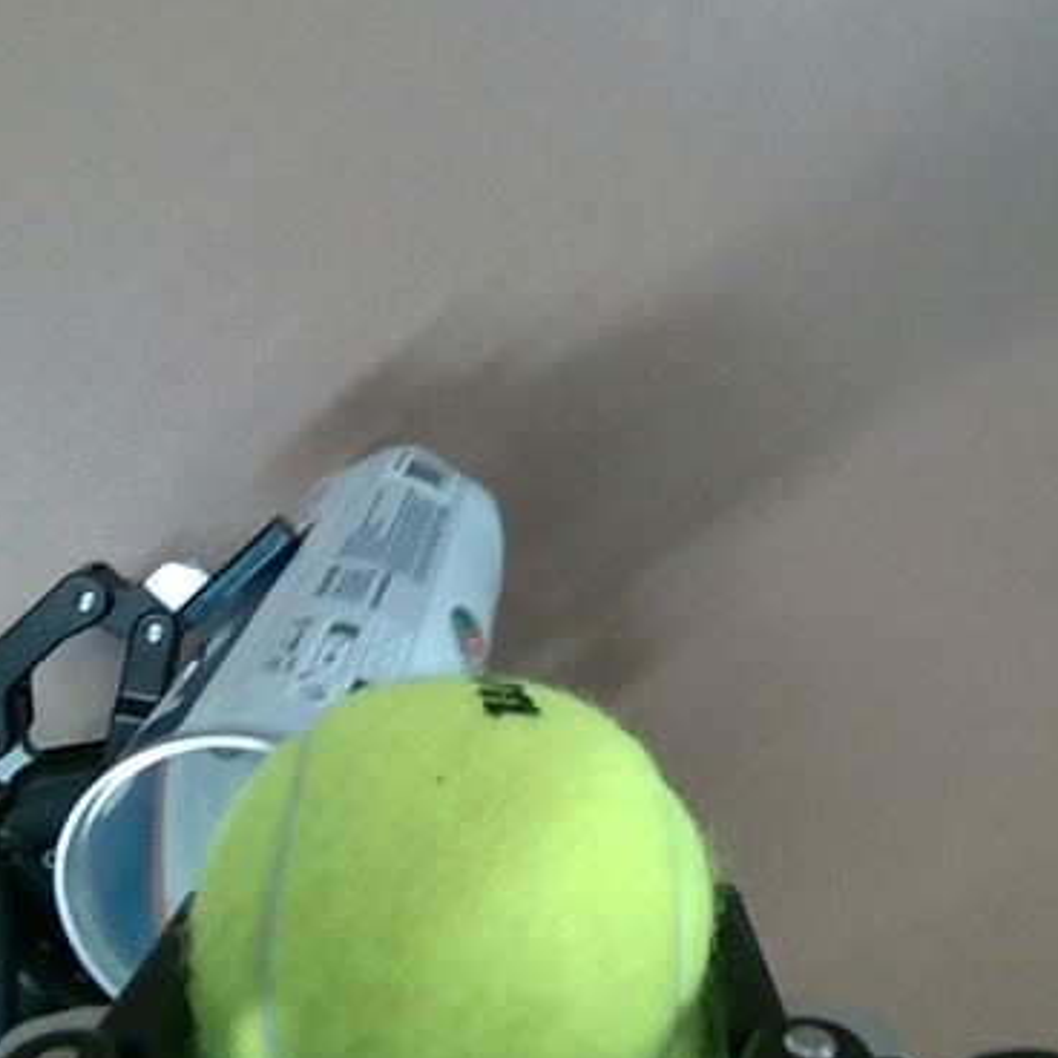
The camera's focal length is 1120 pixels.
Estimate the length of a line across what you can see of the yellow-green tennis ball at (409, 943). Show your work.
Physical size: about 6.1 cm
Edge pixels: (191, 943), (714, 943)
Size in the image = 714 - 191 = 523 px
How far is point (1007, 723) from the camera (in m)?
0.42
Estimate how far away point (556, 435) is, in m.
0.39
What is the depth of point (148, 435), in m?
0.40
